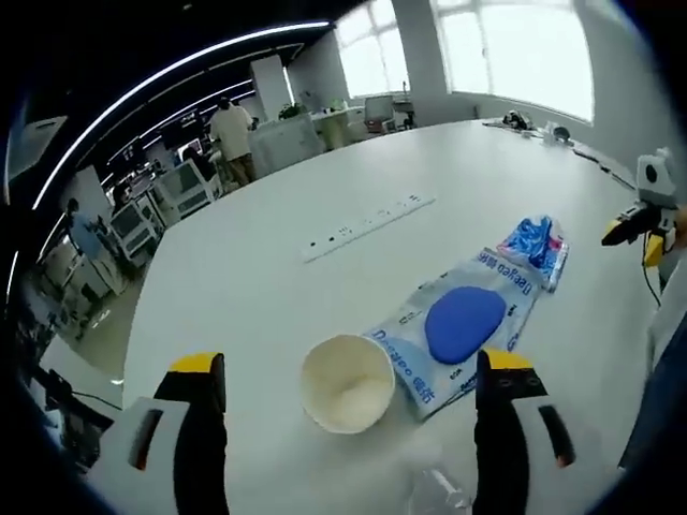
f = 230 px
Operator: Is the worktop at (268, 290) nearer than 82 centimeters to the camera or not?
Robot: yes
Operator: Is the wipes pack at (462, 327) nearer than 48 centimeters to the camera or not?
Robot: yes
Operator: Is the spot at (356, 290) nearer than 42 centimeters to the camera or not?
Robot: yes
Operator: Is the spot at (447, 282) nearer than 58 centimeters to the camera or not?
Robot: yes
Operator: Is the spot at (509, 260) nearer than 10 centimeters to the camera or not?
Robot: no
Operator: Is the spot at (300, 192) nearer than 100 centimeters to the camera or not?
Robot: yes
